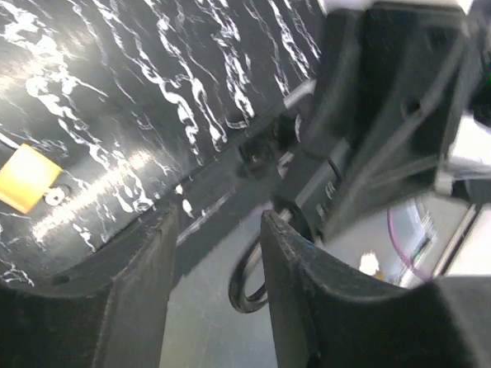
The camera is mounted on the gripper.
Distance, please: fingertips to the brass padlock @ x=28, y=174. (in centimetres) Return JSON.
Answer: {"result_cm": 33.5}
